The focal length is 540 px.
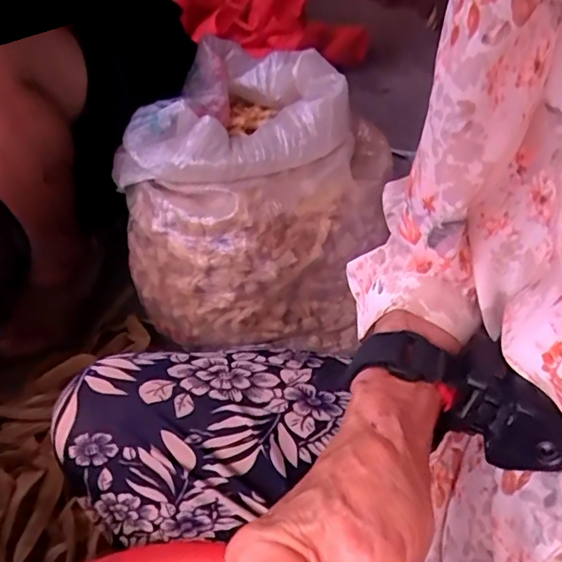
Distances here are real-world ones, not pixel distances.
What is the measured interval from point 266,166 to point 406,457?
491mm

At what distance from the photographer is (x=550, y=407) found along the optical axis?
0.736 ft

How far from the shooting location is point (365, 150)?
2.551 feet

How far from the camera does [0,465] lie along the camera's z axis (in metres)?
0.619

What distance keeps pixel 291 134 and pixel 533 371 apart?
1.647 feet

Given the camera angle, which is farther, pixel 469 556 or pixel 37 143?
pixel 37 143

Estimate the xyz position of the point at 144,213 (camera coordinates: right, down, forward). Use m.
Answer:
(-0.175, -0.087, 0.693)

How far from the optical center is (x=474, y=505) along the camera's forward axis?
0.880ft

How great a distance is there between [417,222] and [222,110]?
0.577 meters

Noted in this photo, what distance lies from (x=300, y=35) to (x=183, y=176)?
141.0 centimetres

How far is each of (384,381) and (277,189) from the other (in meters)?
0.452

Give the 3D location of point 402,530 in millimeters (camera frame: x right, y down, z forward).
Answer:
(41, 85, 185)

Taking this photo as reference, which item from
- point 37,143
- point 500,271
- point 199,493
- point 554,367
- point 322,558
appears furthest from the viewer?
point 37,143

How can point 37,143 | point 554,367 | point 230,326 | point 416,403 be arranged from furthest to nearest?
point 230,326
point 37,143
point 416,403
point 554,367

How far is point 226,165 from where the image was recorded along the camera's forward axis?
652 millimetres

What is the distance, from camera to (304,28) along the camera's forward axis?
186.3cm

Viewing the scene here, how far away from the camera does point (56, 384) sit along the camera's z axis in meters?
0.762

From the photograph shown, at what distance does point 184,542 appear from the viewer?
1.169 ft

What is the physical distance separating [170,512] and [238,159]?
0.417 metres

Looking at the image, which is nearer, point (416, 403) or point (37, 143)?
point (416, 403)

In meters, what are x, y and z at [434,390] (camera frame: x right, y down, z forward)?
(0.071, 0.051, 0.251)

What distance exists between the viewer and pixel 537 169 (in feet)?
0.818

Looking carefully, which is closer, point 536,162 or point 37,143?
point 536,162
